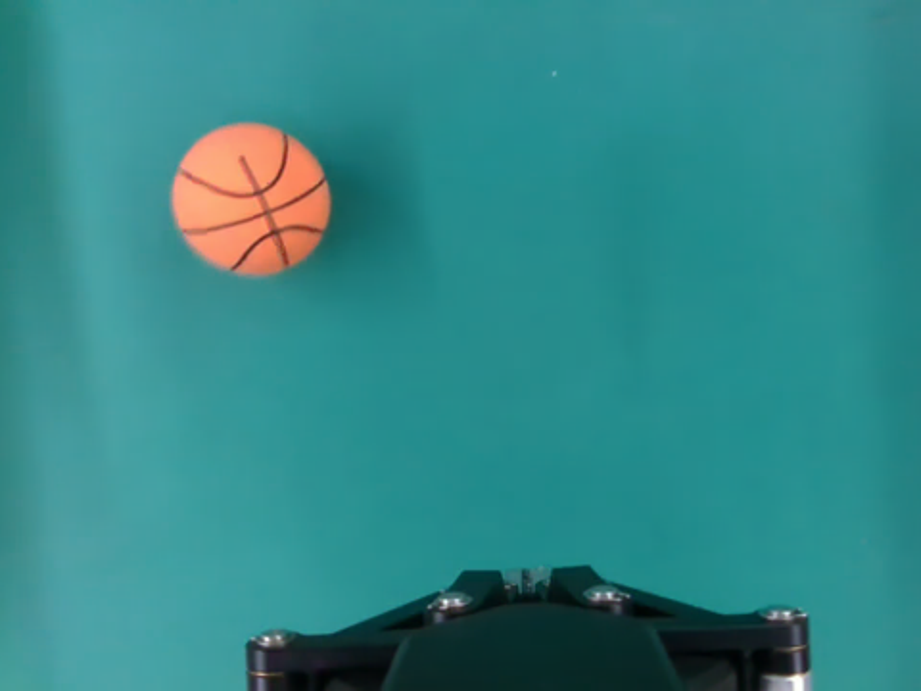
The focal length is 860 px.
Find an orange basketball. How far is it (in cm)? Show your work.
Position in the image: (250, 189)
Endpoints: (219, 265), (285, 133)
Size in the image = sqrt((285 - 219)**2 + (265 - 133)**2) = 148 px
True size ~ 5.8 cm
Distance = focal length * true size / size in the image = 860 * 5.8 / 148 = 33.7 cm
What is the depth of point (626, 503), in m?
0.411
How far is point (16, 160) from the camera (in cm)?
38.2
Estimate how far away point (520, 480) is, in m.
0.408
